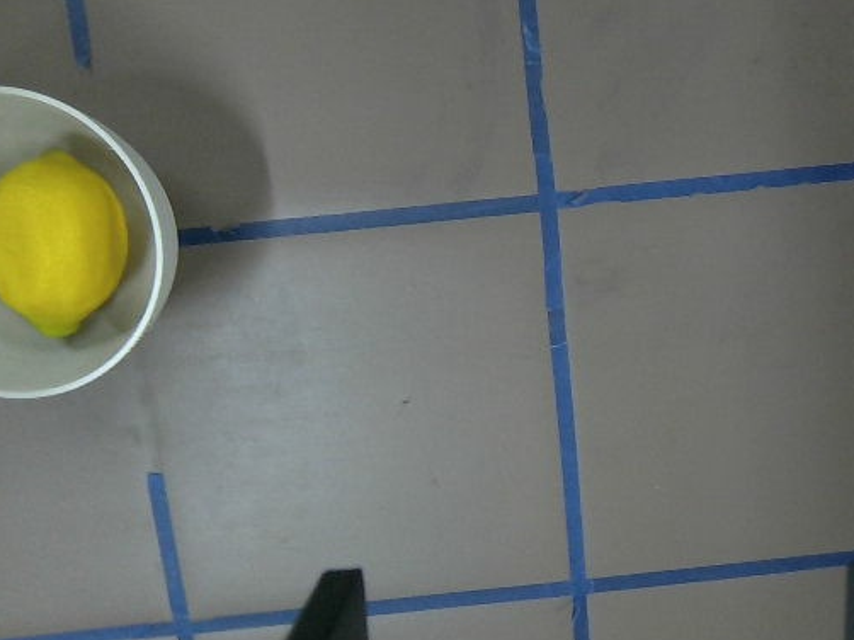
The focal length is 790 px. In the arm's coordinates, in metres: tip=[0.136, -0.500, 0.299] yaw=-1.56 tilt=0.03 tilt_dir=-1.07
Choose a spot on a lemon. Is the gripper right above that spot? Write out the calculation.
Lemon: pixel (60, 225)
Going straight down, the gripper lands at: (549, 347)
Error right in the image: about -0.241 m
Error up in the image: about 0.076 m
Image right, in the arm's axes = (cos(yaw), sin(yaw)) = (cos(-1.56), sin(-1.56)) = (0.011, -1.000)
Image up, in the arm's axes = (-sin(yaw), cos(yaw)) = (1.000, 0.011)
Move = error right * image right + error up * image up = -0.241 * (0.011, -1.000) + 0.076 * (1.000, 0.011) = (0.073, 0.242) m
Goal = tip + move = (0.136, -0.500) + (0.073, 0.242) = (0.209, -0.258) m
Length of the move = sqrt(0.073^2 + 0.242^2) = 0.253 m
Lined up (within 0.02 m)? 0.253 >= 0.02, so no
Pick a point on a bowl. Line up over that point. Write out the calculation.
Bowl: pixel (34, 123)
Going straight down, the gripper lands at: (549, 347)
Error right in the image: about -0.271 m
Error up in the image: about 0.130 m
Image right, in the arm's axes = (cos(yaw), sin(yaw)) = (cos(-1.56), sin(-1.56)) = (0.011, -1.000)
Image up, in the arm's axes = (-sin(yaw), cos(yaw)) = (1.000, 0.011)
Move = error right * image right + error up * image up = -0.271 * (0.011, -1.000) + 0.130 * (1.000, 0.011) = (0.127, 0.272) m
Goal = tip + move = (0.136, -0.500) + (0.127, 0.272) = (0.263, -0.228) m
Length of the move = sqrt(0.127^2 + 0.272^2) = 0.300 m
Lined up before the move (within 0.02 m)? 0.300 >= 0.02, so no
